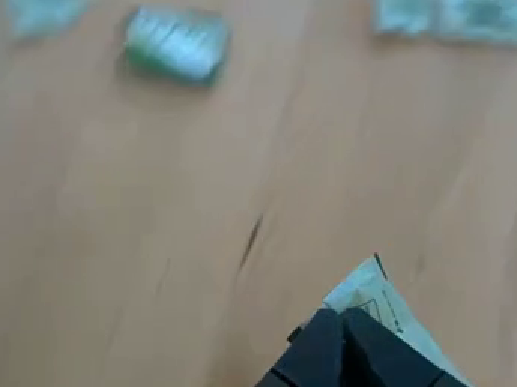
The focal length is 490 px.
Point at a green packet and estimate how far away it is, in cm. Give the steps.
Location: (178, 38)
Opposite edges: (125, 37), (226, 51)
Span in the image = √((226 − 125)² + (51 − 37)²) = 102 px
Physical span ≈ 5.3 cm
Depth = focal length × physical span ÷ span in the image = 490 × 5.3 ÷ 102 = 25.5 cm
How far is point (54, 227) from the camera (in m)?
0.235
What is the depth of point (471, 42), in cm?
28.5
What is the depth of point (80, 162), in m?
0.242
